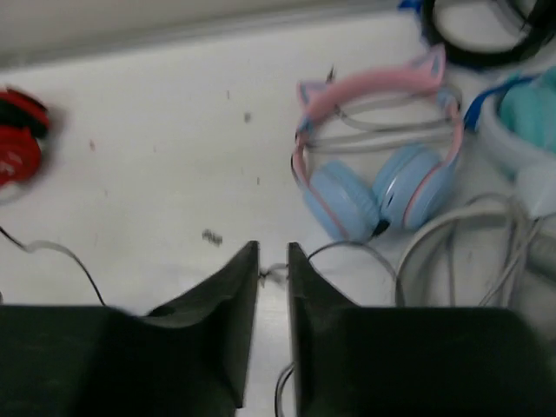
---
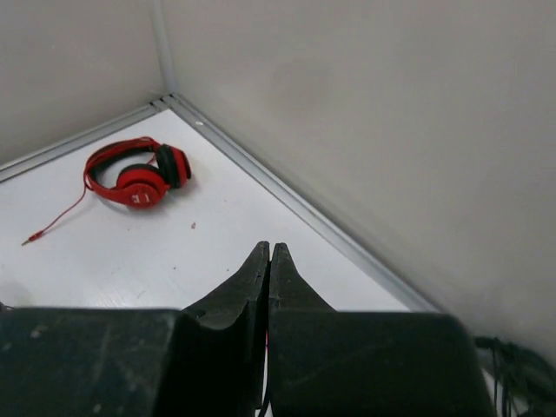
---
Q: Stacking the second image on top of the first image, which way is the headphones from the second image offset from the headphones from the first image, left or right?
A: left
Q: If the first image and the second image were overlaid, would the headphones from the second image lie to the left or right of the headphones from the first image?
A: left
